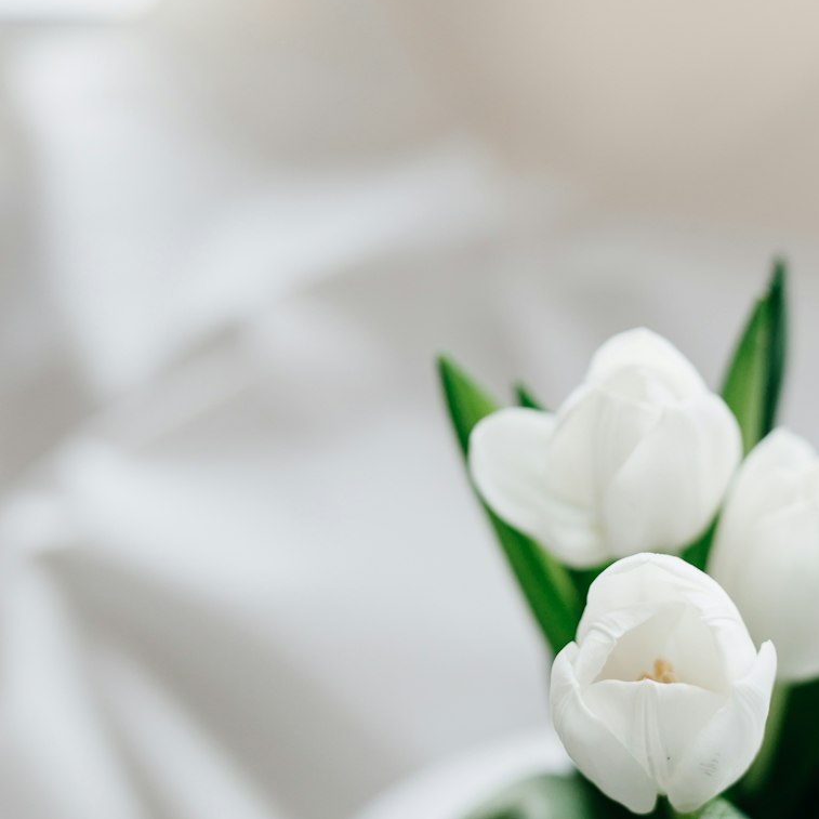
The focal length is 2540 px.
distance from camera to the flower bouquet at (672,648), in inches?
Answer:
Looks like 18.9in.
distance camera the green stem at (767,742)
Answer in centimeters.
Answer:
55.1cm, roughly.
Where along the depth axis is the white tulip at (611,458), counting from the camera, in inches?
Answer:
19.9in.
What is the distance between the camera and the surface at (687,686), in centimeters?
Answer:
About 46.7cm from the camera.
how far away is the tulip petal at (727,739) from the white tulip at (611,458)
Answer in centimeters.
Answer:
Approximately 6.6cm.
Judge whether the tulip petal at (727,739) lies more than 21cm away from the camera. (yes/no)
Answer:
yes
